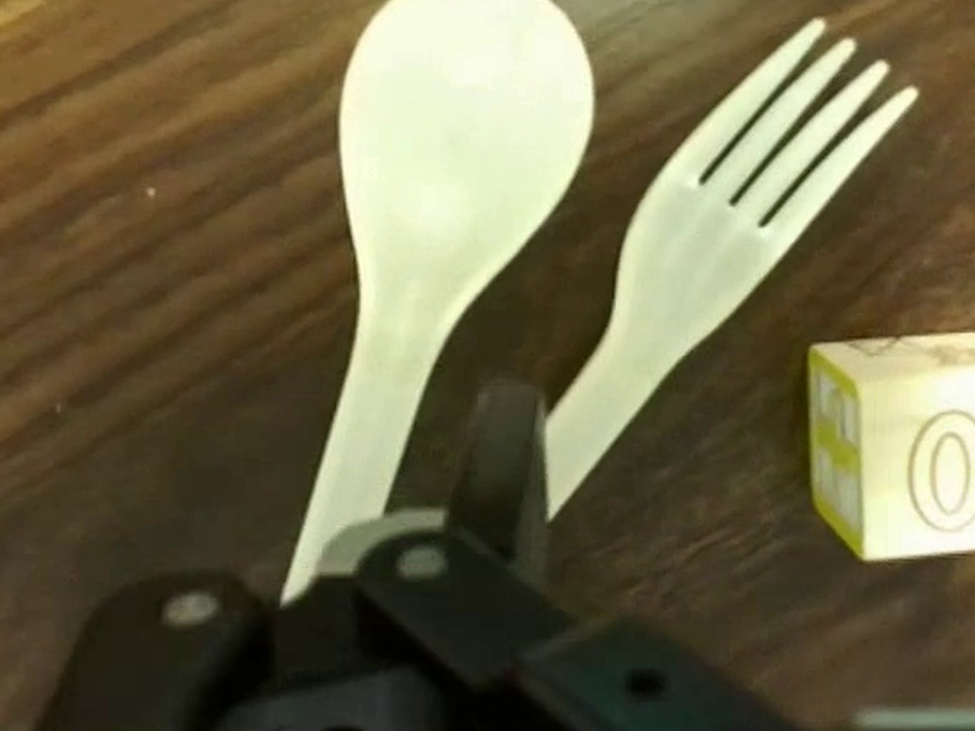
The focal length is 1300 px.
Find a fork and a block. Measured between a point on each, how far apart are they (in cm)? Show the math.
Fork: pixel (694, 259), depth ≈ 21.2 cm
Block: pixel (931, 448), depth ≈ 20.1 cm
Offset in the image plane ≈ 4.7 cm
Depth offset = 21.2 - 20.1 = 1.1 cm
Distance = √(offset in the image plane² + depth offset²) = √(4.7² + 1.1²) = 4.8 cm
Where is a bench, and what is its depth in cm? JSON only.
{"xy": [46, 326], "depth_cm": 20.3}
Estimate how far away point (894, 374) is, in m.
0.201
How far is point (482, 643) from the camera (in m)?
0.103
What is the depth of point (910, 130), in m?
0.218
